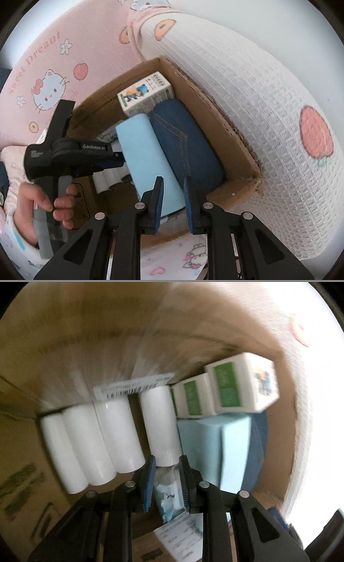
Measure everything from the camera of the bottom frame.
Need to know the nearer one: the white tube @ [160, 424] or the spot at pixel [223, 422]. The spot at pixel [223, 422]
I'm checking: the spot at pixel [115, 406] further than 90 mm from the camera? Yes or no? Yes
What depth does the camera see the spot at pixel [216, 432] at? Roughly 112 mm
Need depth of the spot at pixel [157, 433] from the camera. Roughly 172 mm
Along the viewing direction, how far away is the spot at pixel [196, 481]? Roughly 88 mm
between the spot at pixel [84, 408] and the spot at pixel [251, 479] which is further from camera The spot at pixel [251, 479]
